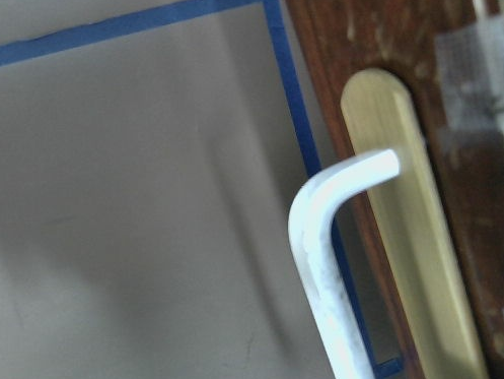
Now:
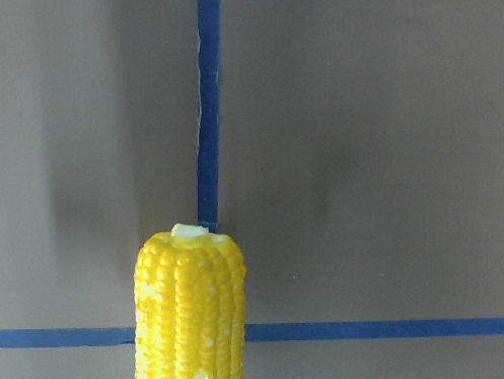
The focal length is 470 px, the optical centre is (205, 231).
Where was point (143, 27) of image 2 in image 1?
out of view
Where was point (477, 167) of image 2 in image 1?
[172, 311]
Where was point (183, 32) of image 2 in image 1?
out of view
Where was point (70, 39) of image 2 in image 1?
out of view
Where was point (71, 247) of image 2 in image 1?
out of view
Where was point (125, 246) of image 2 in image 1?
out of view
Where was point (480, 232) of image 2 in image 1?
[200, 361]
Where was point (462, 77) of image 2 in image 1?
[125, 248]
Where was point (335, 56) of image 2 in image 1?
[2, 273]
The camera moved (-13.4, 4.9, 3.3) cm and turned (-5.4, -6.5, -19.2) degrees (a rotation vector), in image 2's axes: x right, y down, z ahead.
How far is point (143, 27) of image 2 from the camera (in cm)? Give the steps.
In image 1: out of view, so can't triangulate
Depth ≈ 20.9 cm
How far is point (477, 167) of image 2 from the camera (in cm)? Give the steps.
In image 1: (172, 311)
Lens distortion: small
Corrected for the turn = (172, 311) rotated by (5.4, 6.5, 19.2) degrees = (208, 260)
Disparity in x = 208 − 477 = -269 px
Pixels from centre = 208 − 205 = 3 px
Depth = (focal length × move right − pixels from centre × move ahead) / disparity = (470 × (-13.4) − 3 × 3.3) / (-269) = (-6298 − 9.9) / (-269) = -6307.9 / (-269) = 23.4 cm
